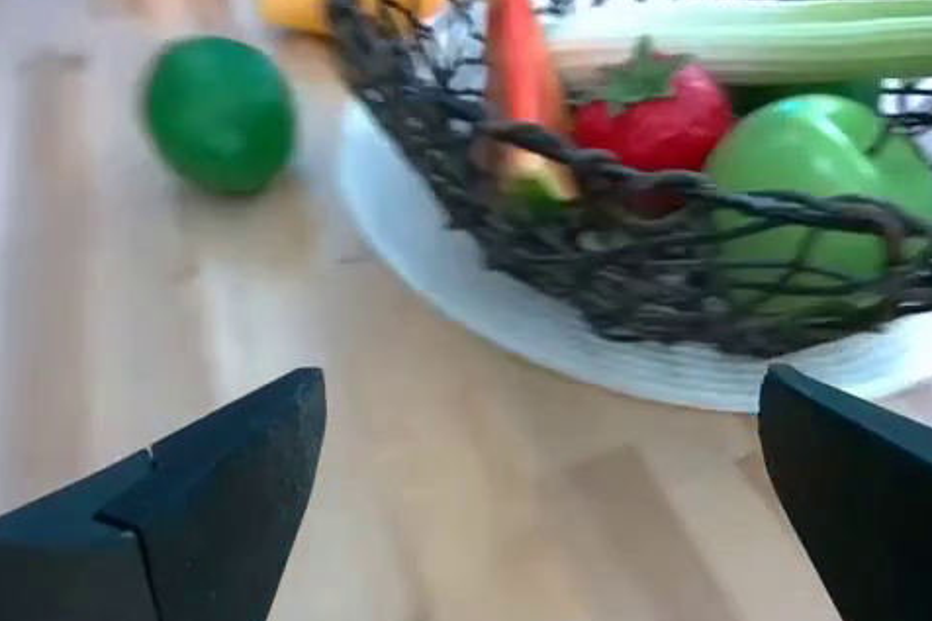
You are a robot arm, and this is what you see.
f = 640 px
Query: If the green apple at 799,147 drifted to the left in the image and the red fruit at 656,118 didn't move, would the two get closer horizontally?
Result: yes
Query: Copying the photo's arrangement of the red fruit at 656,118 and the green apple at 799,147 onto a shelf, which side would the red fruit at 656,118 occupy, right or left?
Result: left
